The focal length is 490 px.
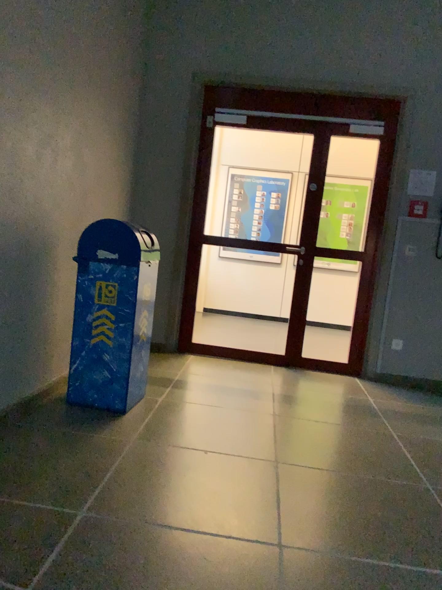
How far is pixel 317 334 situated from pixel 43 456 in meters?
2.79

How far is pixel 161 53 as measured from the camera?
4242 mm

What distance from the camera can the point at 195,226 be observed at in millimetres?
4367

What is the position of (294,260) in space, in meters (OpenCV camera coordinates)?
(0.66, -0.25, 4.35)

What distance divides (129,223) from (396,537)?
124 inches

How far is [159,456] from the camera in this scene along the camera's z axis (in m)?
2.29

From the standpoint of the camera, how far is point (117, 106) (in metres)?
3.67

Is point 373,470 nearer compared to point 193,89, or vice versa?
point 373,470

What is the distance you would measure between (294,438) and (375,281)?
2.02m

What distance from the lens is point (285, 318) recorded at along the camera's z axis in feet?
14.5

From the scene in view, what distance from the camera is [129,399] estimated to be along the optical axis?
2.83 m

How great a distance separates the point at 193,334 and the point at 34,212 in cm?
221

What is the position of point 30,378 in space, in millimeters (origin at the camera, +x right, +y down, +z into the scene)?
(-1059, 497, 2723)

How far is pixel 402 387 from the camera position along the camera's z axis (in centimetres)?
403

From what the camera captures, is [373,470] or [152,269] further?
[152,269]

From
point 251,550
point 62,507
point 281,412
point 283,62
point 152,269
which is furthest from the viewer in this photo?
point 283,62

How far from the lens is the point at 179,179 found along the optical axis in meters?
4.37

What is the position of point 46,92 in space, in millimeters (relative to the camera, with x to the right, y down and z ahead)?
(-892, -1005, 2506)

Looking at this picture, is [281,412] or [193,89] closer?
[281,412]

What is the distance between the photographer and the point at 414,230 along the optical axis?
415cm

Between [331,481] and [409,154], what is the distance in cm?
295

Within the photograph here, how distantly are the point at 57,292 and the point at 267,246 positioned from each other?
6.67 feet

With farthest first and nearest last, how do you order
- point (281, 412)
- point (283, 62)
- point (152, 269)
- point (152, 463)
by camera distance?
point (283, 62), point (281, 412), point (152, 269), point (152, 463)
